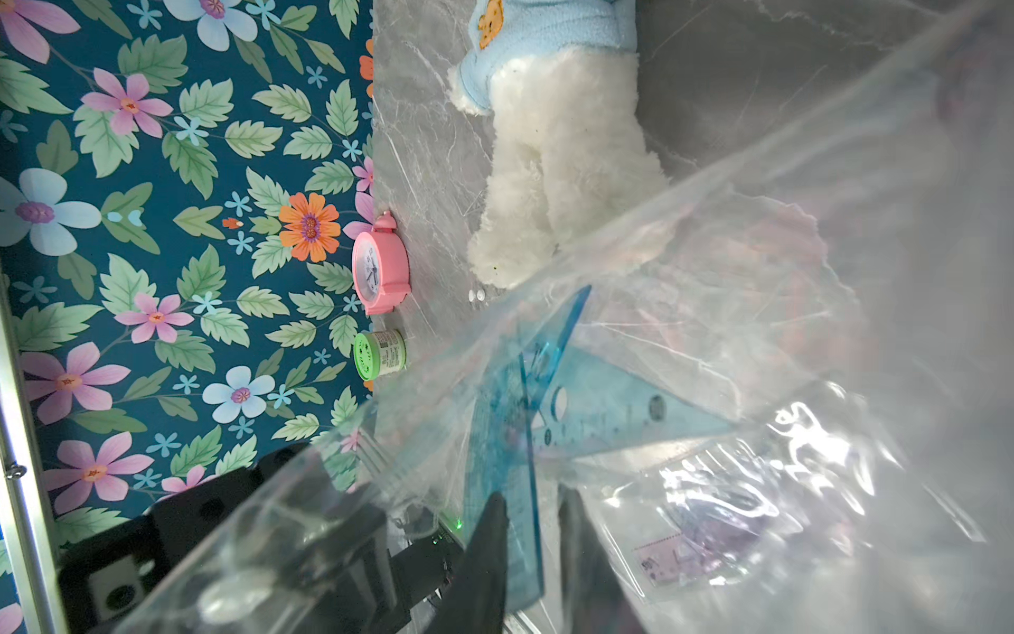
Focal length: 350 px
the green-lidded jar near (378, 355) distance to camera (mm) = 522
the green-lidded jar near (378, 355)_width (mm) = 79
